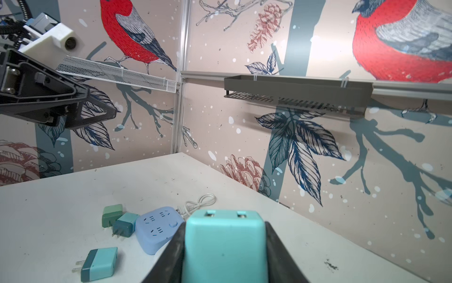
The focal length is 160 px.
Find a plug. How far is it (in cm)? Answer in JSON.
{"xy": [98, 268], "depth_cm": 27.3}
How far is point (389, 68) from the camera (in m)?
0.422
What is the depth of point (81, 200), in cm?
44.8
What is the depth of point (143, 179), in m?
0.598
